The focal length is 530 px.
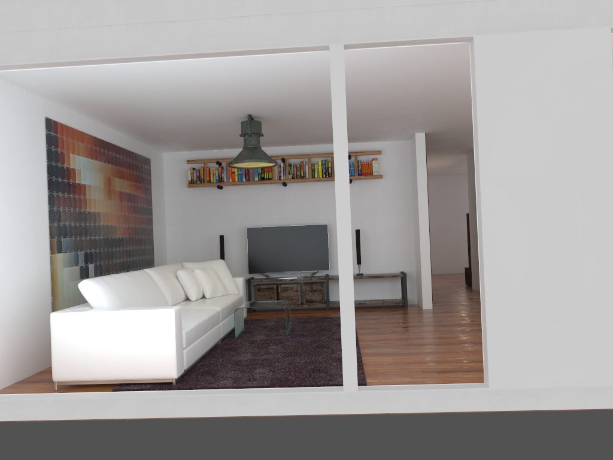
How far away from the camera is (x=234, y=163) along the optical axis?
231 inches

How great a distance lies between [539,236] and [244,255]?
565 cm

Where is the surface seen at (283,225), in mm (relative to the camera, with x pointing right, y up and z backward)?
(-357, 70, -8219)

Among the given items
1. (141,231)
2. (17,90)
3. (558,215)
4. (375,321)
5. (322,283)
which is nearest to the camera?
(558,215)

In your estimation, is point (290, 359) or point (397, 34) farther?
point (290, 359)

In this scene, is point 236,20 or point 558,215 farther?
point 236,20

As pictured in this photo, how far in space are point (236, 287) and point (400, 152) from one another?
10.9ft

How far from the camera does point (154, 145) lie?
7675mm

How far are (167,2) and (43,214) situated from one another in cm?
252

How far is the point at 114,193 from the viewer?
642 cm

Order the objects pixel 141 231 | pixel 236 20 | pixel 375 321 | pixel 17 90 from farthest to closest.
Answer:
pixel 141 231 > pixel 375 321 > pixel 17 90 > pixel 236 20

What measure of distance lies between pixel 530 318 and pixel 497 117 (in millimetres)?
1203

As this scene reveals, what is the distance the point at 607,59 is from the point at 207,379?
3.50 metres

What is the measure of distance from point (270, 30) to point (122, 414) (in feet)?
8.51

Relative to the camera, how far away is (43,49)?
3420 mm

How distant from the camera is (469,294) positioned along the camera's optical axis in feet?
29.4

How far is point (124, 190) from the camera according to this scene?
6733 mm

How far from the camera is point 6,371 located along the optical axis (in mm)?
4254

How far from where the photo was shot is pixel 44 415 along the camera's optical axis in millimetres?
3397

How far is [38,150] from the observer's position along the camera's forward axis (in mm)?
4847

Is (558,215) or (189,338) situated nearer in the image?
(558,215)

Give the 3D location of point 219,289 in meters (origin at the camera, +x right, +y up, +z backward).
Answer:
(-1.05, -0.73, -6.46)

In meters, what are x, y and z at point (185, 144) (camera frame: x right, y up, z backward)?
(-1.74, 1.24, -7.68)
